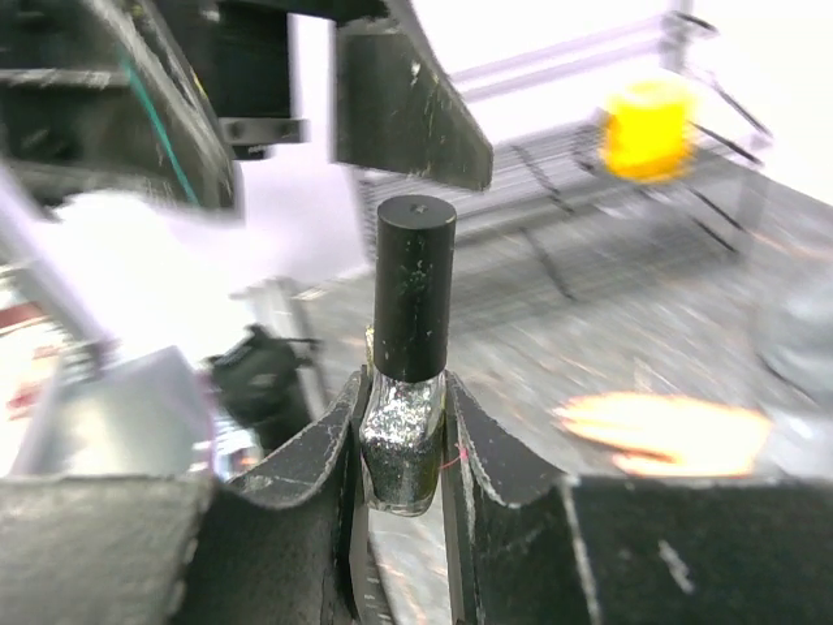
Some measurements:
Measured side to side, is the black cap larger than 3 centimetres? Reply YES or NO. NO
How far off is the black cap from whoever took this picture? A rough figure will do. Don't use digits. nine centimetres
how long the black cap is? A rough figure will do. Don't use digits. four centimetres
